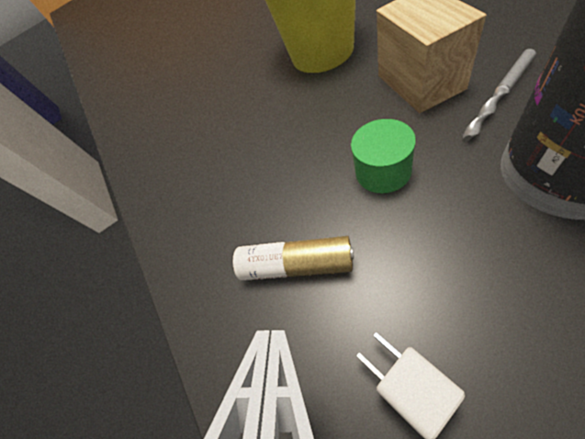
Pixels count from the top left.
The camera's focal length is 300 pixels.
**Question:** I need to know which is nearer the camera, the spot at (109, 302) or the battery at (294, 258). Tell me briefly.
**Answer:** the battery at (294, 258)

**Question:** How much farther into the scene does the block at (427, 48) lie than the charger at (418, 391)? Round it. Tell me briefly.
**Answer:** Looks like 6 centimetres.

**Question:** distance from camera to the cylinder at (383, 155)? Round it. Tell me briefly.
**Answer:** 18 centimetres, roughly.

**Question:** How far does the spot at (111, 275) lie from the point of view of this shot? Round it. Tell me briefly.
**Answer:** Roughly 125 centimetres from the viewpoint.

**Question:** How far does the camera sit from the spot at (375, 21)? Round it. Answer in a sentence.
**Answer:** That's 30 centimetres.

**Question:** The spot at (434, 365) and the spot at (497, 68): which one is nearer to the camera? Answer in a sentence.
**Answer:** The spot at (434, 365) is in front.

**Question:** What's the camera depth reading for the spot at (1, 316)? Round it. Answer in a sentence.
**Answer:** It's roughly 131 centimetres from the lens.

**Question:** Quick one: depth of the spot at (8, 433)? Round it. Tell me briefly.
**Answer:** 103 centimetres, roughly.

